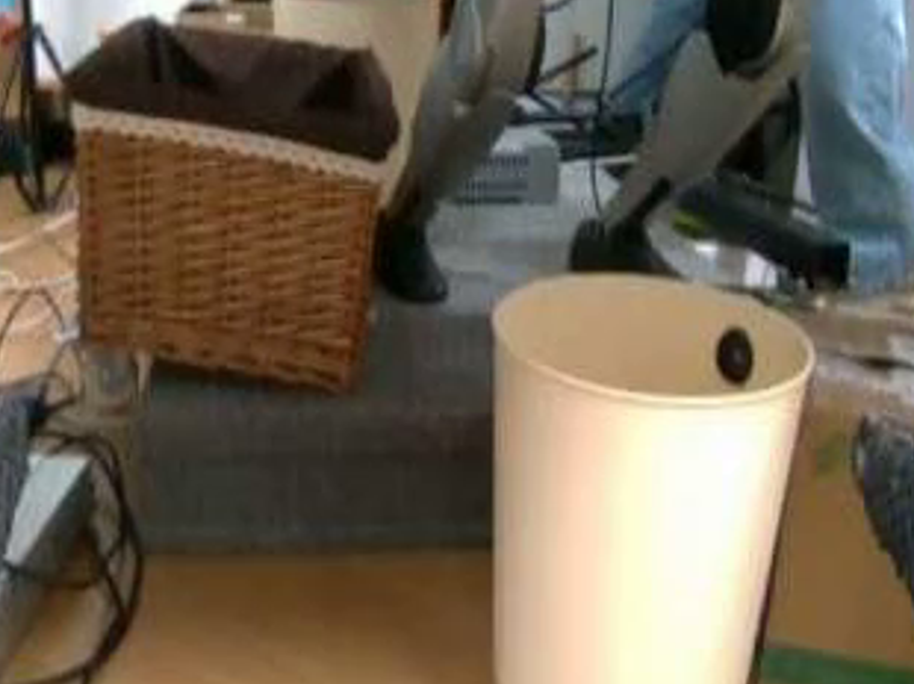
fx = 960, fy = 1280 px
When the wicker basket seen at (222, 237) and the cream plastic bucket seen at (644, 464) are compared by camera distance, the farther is the wicker basket.
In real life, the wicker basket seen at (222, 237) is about 29.6 centimetres long.
